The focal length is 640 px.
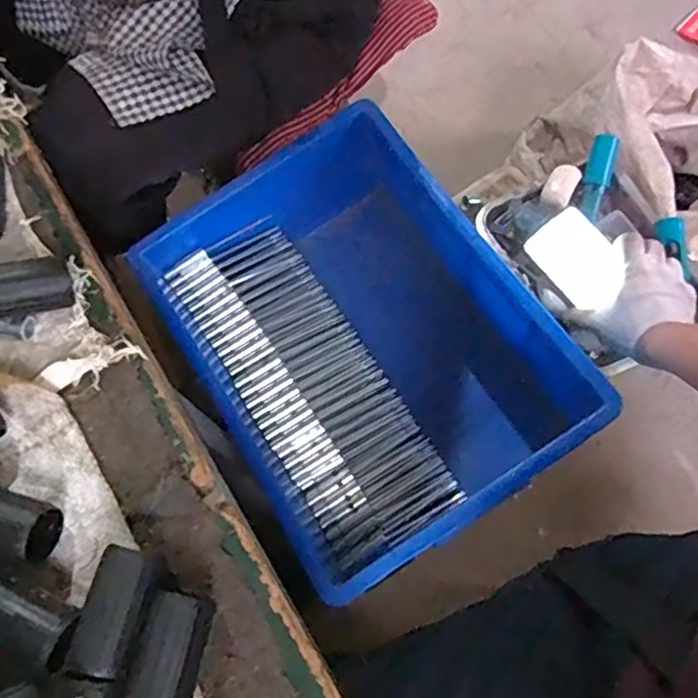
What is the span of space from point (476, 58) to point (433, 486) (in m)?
0.960

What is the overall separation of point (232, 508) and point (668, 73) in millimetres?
886

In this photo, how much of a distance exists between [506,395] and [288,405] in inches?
9.38

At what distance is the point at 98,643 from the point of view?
0.330 meters

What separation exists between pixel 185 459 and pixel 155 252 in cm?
34.8

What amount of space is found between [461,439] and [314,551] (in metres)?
0.213

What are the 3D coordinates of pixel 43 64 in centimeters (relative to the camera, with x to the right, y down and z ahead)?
(-41.5, -38.6, 89.5)

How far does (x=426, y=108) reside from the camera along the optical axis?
1.235 meters

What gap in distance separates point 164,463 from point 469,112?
3.378 ft

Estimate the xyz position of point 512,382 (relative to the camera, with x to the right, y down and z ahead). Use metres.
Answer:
(0.177, 0.036, 0.693)

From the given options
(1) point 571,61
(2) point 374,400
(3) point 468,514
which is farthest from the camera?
(1) point 571,61

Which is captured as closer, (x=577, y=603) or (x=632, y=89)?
(x=577, y=603)

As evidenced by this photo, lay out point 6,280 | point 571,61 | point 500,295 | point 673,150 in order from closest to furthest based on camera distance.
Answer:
point 6,280, point 500,295, point 673,150, point 571,61

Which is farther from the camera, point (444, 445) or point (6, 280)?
point (444, 445)

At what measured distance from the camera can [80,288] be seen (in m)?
0.431

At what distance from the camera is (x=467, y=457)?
680mm

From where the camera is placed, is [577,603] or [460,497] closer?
[577,603]

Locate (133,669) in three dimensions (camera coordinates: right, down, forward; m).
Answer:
(-0.108, 0.161, 0.325)

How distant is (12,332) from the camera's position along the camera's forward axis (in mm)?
423

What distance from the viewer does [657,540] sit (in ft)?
1.679

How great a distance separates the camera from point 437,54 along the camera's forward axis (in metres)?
1.244

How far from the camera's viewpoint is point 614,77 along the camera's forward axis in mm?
831

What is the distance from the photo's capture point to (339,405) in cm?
64.2
